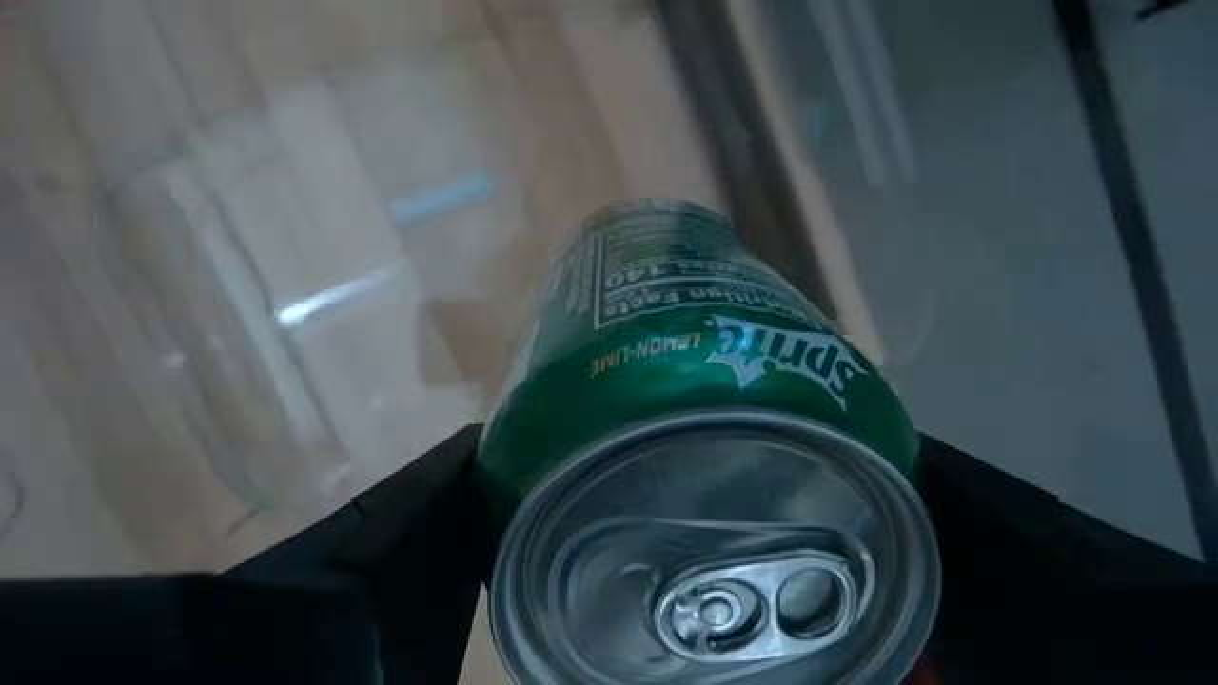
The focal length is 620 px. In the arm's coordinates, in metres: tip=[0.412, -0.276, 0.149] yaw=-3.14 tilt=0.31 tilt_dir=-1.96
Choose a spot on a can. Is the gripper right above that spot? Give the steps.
Can: at (695, 463)
Spot straight below the gripper: (674, 451)
Offset right in the picture ≈ -0.007 m, ignoring height (the point only appears right of the landing spot because of the viewpoint)
Offset up in the picture ≈ 0.008 m
Picture right, in the arm's axes = (cos(yaw), sin(yaw)) = (cos(-3.14), sin(-3.14)) = (-1.000, -0.002)
Picture up, in the arm's axes = (-sin(yaw), cos(yaw)) = (0.002, -1.000)
Move = offset right * picture right + offset up * picture up = -0.007 * (-1.000, -0.002) + 0.008 * (0.002, -1.000) = (0.007, -0.008) m
Target = tip + move = (0.412, -0.276) + (0.007, -0.008) = (0.419, -0.284) m
Length of the move = sqrt(0.007^2 + (-0.008)^2) = 0.011 m
Lined up (within 0.02 m)? 0.011 < 0.02, so yes
